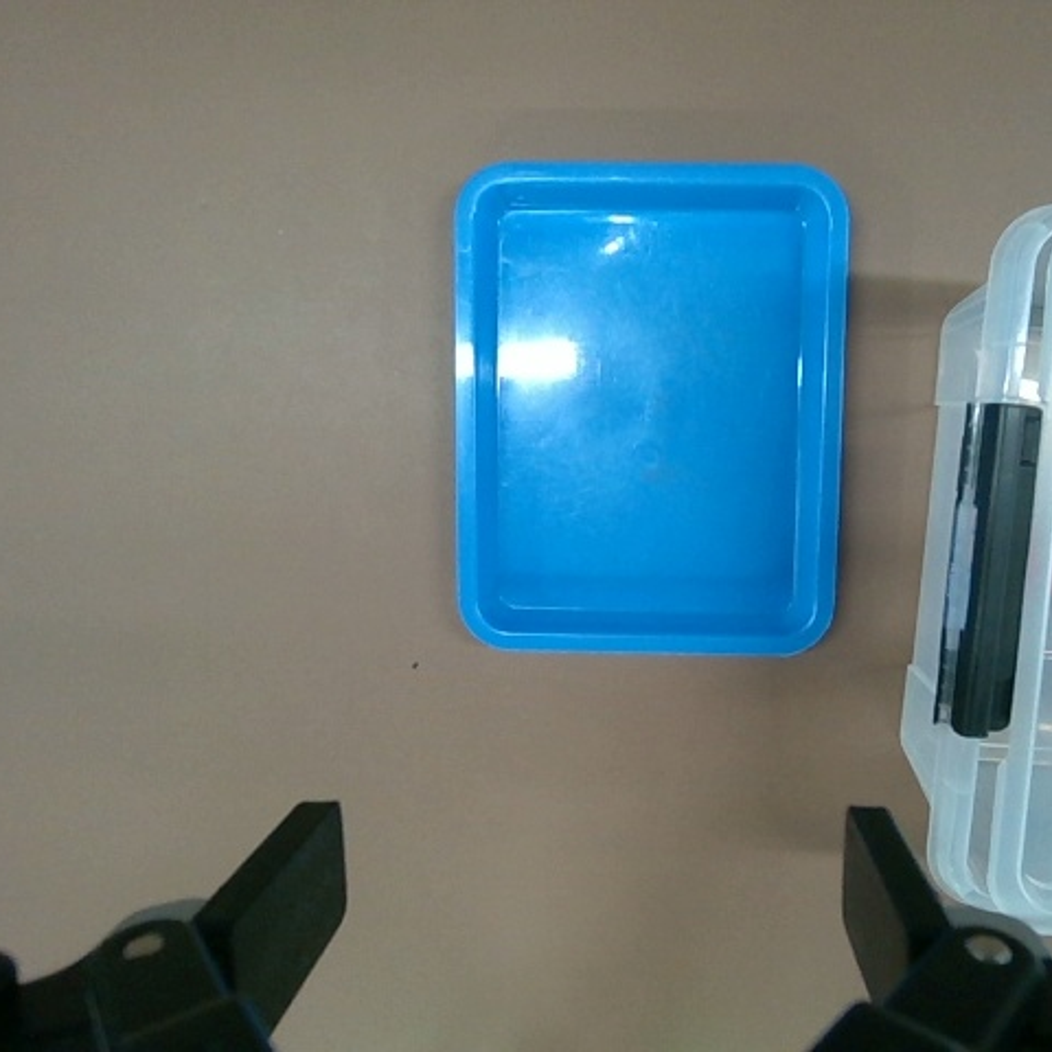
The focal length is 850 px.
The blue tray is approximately 26.6 cm in width.
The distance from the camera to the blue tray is 60.0 cm.
